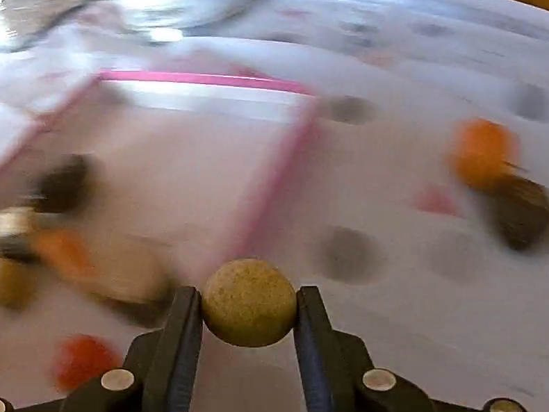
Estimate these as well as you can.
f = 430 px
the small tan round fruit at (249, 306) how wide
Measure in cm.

2.5 centimeters

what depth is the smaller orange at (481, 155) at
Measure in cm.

20.1 centimeters

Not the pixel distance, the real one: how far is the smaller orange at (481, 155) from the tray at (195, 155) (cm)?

17.2 centimeters

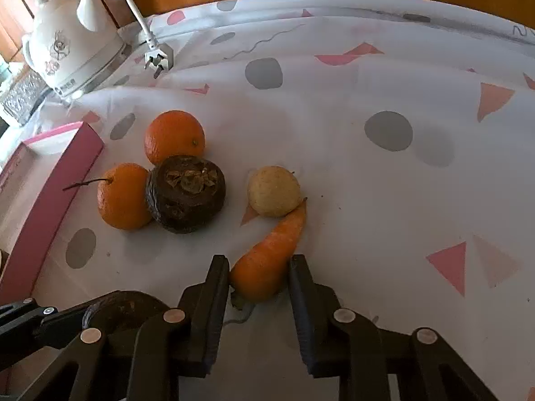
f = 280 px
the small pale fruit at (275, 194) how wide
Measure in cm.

2.5 centimeters

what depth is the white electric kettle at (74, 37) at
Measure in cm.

29.1 centimeters

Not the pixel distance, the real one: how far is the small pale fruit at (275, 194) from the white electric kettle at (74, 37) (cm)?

38.5 centimeters

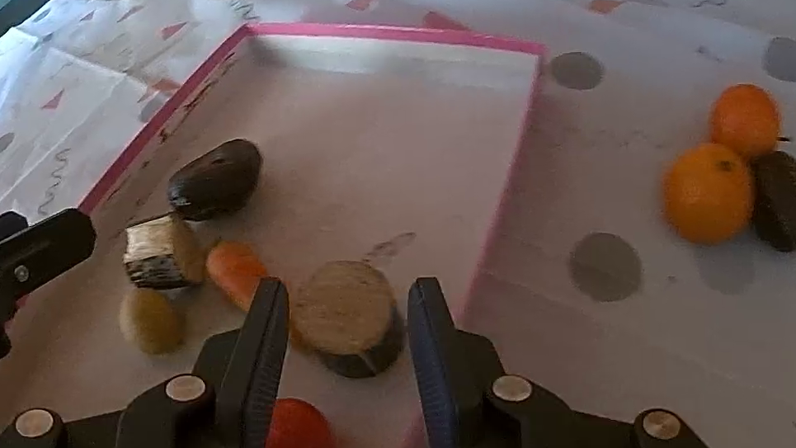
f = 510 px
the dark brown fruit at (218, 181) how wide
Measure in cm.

3.0 centimeters

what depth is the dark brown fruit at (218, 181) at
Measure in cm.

21.5 centimeters

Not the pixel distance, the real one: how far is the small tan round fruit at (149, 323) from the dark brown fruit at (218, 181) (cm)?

6.8 centimeters

